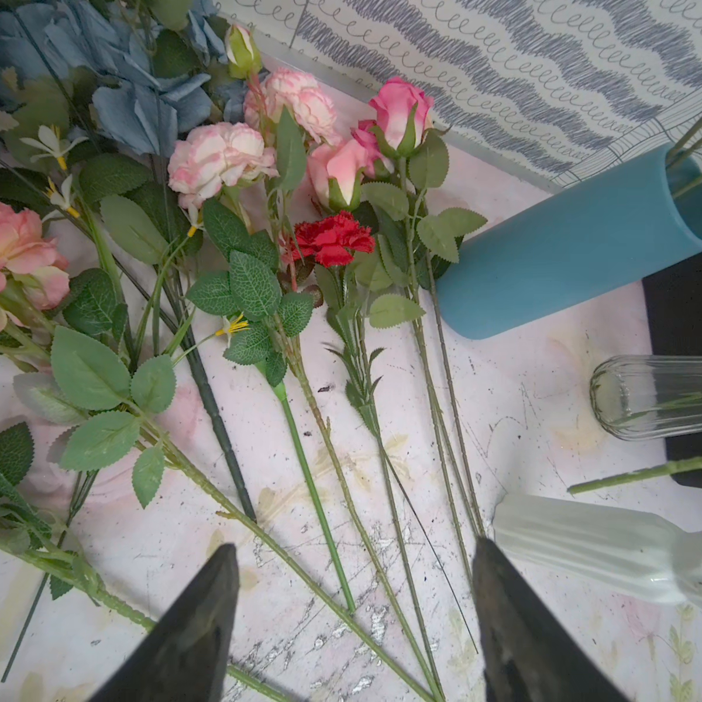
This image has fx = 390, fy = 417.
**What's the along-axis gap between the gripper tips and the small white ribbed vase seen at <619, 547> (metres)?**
0.136

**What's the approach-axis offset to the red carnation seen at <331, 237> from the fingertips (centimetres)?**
24.4

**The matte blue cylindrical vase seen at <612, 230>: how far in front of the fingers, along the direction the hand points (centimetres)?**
20.9

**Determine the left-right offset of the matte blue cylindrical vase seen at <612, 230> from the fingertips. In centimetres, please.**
right by 17.5

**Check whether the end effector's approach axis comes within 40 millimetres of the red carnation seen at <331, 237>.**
Yes

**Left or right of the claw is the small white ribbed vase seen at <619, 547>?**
right

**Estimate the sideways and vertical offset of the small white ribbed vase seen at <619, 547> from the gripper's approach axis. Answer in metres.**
right by 0.198, down by 0.174

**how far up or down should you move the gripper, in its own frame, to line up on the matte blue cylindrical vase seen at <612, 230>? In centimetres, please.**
up by 3.0

